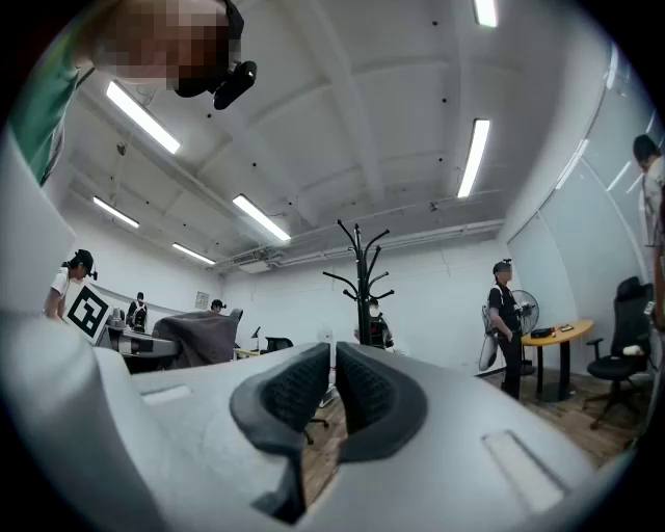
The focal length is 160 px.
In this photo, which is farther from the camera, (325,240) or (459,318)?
(325,240)

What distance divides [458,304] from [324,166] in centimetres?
360.0

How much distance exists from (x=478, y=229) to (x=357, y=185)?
2.61 metres

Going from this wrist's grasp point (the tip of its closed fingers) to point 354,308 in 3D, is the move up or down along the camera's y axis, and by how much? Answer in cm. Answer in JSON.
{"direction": "down", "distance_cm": 90.5}

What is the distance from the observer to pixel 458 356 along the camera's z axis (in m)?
2.15

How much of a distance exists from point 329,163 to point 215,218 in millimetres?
2948

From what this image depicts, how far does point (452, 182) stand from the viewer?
267.8cm

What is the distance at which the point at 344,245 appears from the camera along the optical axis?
3387 millimetres

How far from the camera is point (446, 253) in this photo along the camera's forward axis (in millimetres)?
2931

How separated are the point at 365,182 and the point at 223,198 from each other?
3.01m

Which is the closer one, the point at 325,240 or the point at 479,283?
the point at 479,283

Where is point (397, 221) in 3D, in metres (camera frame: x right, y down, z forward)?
(1.415, -0.933, 3.323)

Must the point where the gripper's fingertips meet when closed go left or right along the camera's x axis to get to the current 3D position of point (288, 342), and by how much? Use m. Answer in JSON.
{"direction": "left", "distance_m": 0.455}

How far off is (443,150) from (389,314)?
326.7 centimetres

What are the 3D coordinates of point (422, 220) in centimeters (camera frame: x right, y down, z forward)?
(192.1, -93.0, 310.6)

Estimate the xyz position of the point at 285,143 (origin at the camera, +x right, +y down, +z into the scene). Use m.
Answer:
(-0.789, -1.921, 2.105)

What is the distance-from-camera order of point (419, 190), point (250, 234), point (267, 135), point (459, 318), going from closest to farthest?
point (267, 135) → point (459, 318) → point (419, 190) → point (250, 234)

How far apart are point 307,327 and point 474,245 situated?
4.18 m

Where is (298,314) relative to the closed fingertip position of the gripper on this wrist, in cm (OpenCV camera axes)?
(-86.2, 119.3, 357.1)

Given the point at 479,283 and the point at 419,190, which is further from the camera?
the point at 419,190

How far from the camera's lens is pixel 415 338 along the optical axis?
2597mm

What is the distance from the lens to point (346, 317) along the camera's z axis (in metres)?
3.25

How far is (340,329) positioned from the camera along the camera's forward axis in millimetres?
3193

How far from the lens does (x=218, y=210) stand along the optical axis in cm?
287.0

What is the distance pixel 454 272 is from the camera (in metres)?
2.73

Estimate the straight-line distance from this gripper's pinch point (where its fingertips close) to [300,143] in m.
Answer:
2.88

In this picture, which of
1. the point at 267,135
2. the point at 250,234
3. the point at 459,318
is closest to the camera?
the point at 267,135
